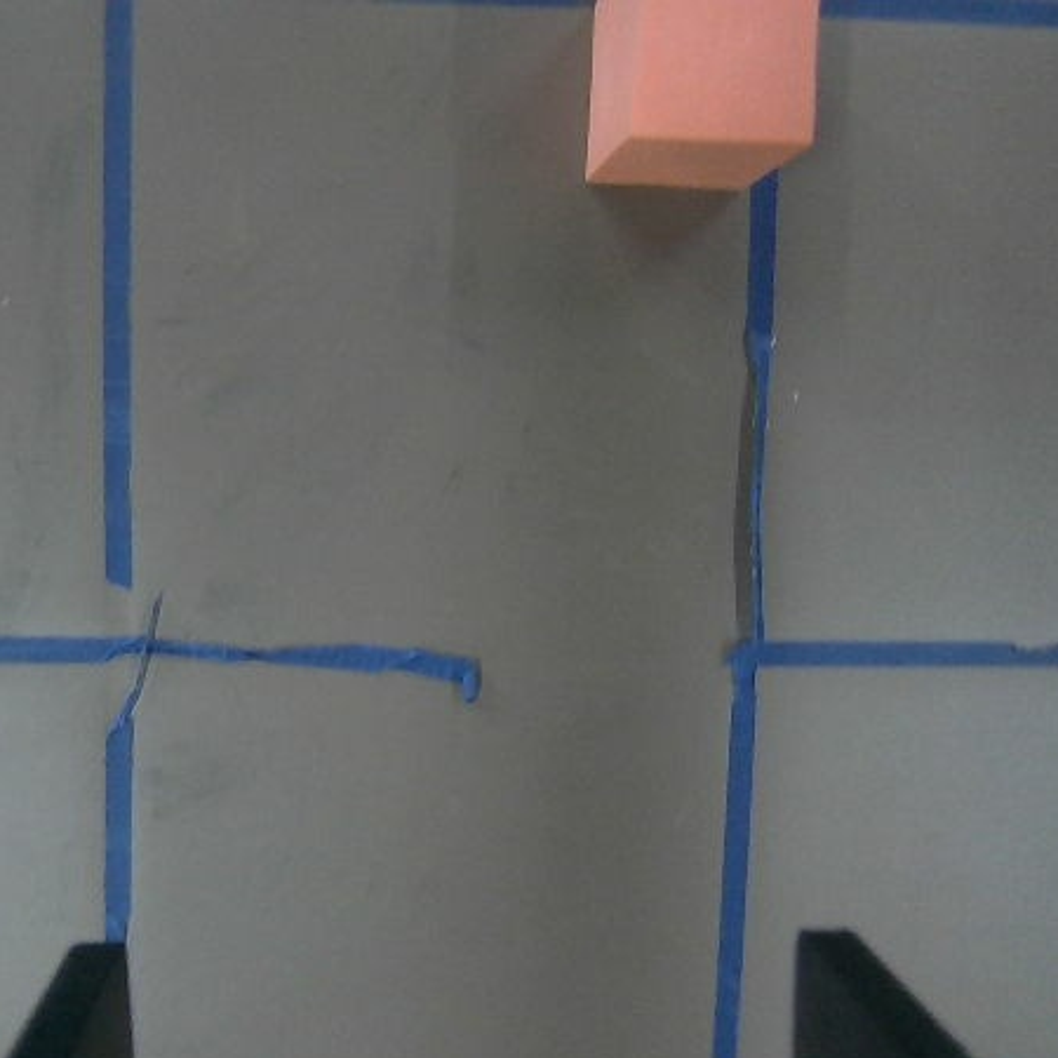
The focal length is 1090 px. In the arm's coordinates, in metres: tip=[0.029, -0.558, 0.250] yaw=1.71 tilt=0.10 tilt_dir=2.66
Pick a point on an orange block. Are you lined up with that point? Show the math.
Orange block: pixel (701, 104)
Going straight down, the gripper lands at: (373, 707)
Error right in the image ≈ 0.104 m
Error up in the image ≈ 0.197 m
Image right, in the arm's axes = (cos(yaw), sin(yaw)) = (cos(1.71), sin(1.71)) = (-0.139, 0.990)
Image up, in the arm's axes = (-sin(yaw), cos(yaw)) = (-0.990, -0.139)
Move = error right × image right + error up × image up = 0.104 × (-0.139, 0.990) + 0.197 × (-0.990, -0.139) = (-0.209, 0.076) m
Target = tip + move = (0.029, -0.558) + (-0.209, 0.076) = (-0.180, -0.482) m
Distance to move = √((-0.209)² + 0.076²) = 0.222 m
Lined up (within 0.02 m)? 0.222 ≥ 0.02, so no
